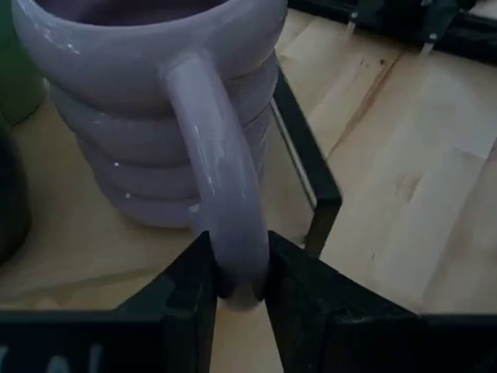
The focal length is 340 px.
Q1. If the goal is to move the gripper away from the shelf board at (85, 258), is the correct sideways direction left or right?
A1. right

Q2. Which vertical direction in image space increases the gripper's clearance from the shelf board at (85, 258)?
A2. up

